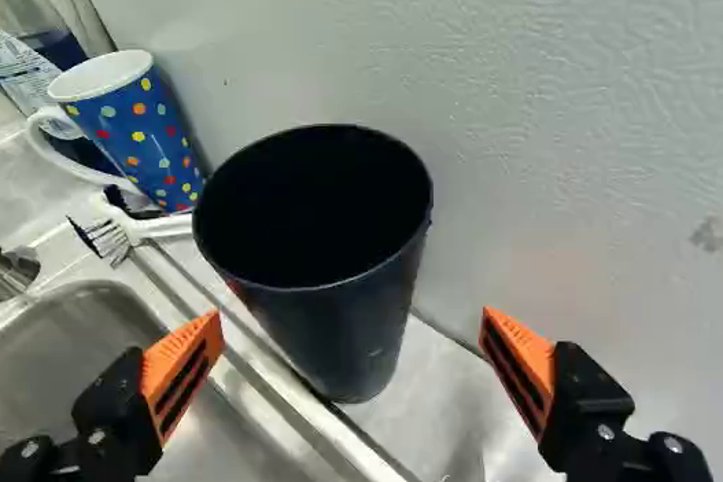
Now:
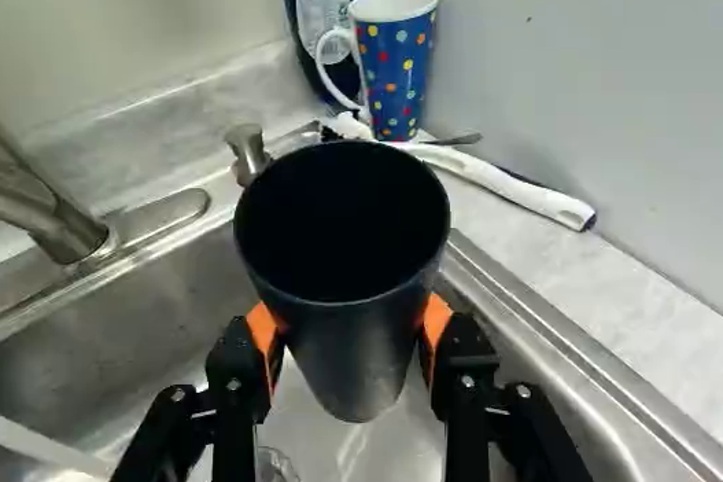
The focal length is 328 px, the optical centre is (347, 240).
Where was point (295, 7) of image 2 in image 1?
[4, 88]
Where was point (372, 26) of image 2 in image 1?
[70, 106]
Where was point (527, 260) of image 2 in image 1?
hidden
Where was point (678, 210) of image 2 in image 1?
hidden
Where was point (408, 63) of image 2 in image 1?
[137, 136]
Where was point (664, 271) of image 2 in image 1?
[420, 313]
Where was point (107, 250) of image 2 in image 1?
out of view
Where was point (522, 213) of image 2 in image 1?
hidden
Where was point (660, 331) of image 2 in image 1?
[411, 388]
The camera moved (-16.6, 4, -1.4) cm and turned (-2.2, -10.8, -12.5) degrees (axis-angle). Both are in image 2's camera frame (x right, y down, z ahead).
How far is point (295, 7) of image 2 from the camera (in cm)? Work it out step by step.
Match in image 1: (4, 88)
Lens distortion: too large to triangulate
Depth by eye ≈ 36.1 cm
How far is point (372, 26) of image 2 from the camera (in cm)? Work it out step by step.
Match in image 1: (70, 106)
Lens distortion: small
Corrected for the turn = (70, 106) rotated by (2.2, 10.8, 12.5) degrees = (190, 63)
Disparity in x = 190 − 372 = -182 px
Pixels from centre = 190 − 347 = -157 px
Depth = (focal length × move right − pixels from centre × move ahead) ÷ disparity = (328 × (-16.6) − (-157) × (-1.4)) ÷ (-182) = (-5444.8 − 219.8) ÷ (-182) = -5664.6 ÷ (-182) = 31.1 cm
